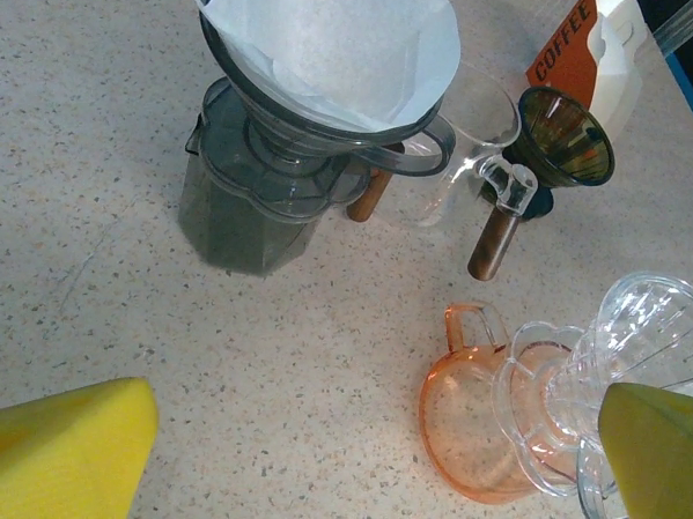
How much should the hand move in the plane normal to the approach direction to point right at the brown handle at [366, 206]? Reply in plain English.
The sideways and vertical offset from the gripper's axis to the brown handle at [366, 206] is 0.9 centimetres left and 5.3 centimetres down.
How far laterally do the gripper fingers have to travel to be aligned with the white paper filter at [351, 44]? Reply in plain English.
The lateral move that lines the hand up with the white paper filter at [351, 44] is 1.3 centimetres left.
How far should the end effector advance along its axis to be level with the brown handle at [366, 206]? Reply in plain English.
For the fingertips to be even with the brown handle at [366, 206], the arm must advance 23.5 centimetres.
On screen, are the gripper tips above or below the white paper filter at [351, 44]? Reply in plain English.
In the picture, the gripper tips are below the white paper filter at [351, 44].
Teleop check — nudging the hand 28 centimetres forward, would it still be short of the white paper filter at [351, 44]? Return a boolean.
false
